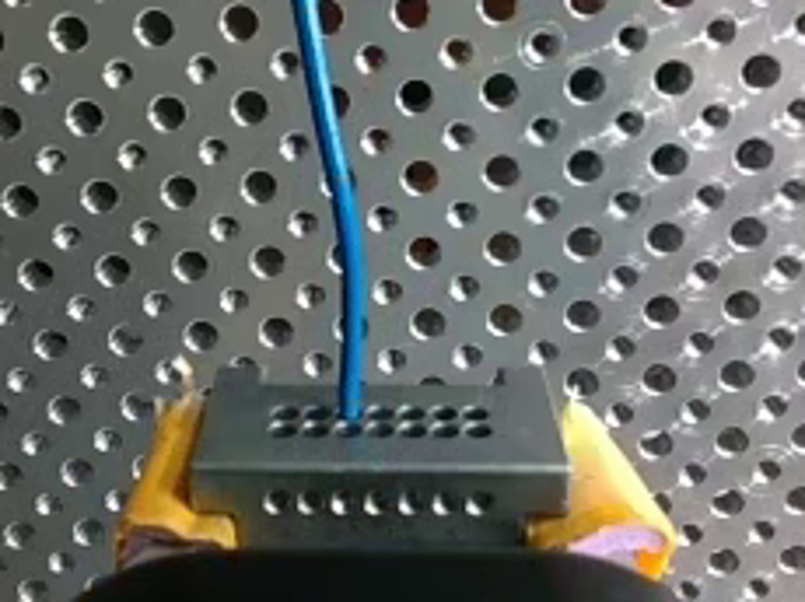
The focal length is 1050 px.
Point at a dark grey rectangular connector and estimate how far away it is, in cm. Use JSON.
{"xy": [435, 474], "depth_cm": 11.3}
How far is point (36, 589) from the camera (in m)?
0.318
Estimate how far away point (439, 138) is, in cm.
25.6
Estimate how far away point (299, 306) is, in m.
0.274
